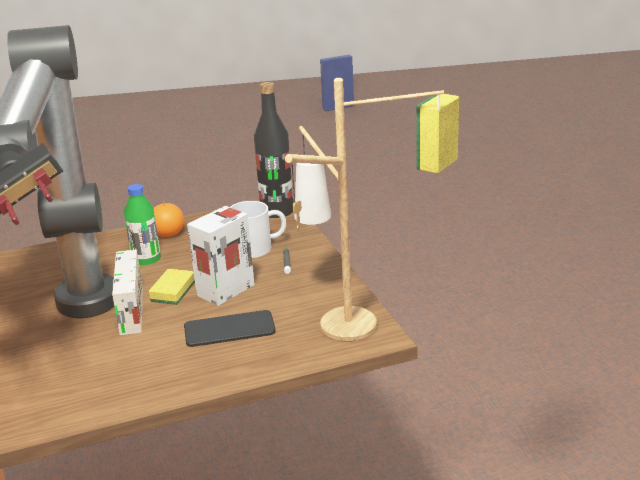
Of point (146, 144) and the sponge at (172, 286), the one nearer the lens is the sponge at (172, 286).
The cup at (312, 193) has a depth from the camera of 5 feet.
Ranking point (245, 170) and the box at (221, 254) by depth, the farther comes out as point (245, 170).
